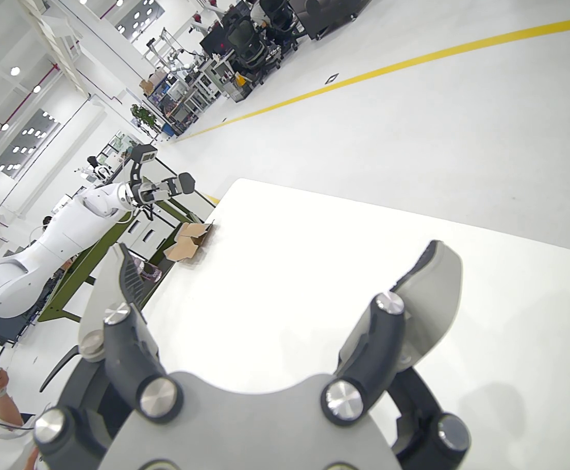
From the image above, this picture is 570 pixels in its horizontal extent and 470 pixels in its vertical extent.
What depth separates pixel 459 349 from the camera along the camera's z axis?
23.5cm

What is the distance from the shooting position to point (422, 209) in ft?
3.43

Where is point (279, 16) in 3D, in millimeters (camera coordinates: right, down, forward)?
(-60, -2679, 2773)

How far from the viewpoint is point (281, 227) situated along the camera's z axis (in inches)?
20.25

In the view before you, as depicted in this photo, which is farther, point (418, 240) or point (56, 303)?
point (56, 303)

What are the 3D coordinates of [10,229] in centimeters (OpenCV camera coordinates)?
(-543.8, -8.8, 413.0)

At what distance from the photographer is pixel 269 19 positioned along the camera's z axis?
2790mm

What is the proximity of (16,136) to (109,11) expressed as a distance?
3246 millimetres

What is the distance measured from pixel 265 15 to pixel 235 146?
1674mm

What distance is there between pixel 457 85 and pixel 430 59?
1.381ft

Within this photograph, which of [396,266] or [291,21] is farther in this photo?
[291,21]

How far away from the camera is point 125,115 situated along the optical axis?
4.96m

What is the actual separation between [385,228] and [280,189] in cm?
30.1

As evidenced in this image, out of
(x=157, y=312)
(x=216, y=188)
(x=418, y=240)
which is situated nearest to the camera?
(x=418, y=240)

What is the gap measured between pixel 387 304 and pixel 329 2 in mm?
3007

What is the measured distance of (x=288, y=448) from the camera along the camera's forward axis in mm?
53

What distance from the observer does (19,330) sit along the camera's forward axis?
3.19 m

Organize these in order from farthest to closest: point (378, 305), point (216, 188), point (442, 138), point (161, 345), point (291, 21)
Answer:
point (291, 21), point (216, 188), point (442, 138), point (161, 345), point (378, 305)

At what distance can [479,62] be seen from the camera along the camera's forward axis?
49.72 inches

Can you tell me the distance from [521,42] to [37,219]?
705.0 cm

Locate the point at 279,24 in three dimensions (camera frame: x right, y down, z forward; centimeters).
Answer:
(-6.1, -261.6, 283.0)

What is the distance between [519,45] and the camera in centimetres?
115.1

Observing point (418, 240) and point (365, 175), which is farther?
point (365, 175)
